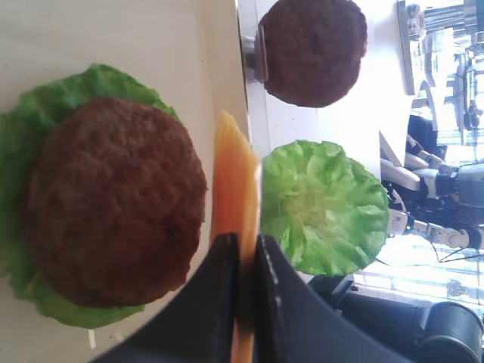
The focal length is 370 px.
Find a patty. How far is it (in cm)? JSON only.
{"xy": [115, 200], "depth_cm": 15.1}
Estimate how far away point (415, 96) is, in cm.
123.8
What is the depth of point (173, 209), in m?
0.178
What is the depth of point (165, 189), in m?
0.174
